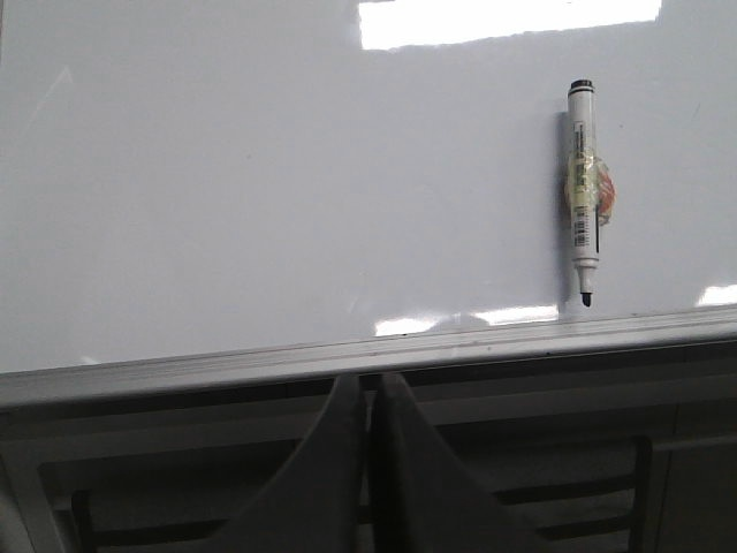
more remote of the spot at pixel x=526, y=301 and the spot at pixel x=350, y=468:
the spot at pixel x=526, y=301
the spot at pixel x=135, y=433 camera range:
13 in
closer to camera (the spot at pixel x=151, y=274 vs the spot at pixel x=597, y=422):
the spot at pixel x=151, y=274
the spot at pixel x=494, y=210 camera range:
14 in
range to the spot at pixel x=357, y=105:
14 in
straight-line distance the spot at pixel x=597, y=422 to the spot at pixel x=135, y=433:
12 in
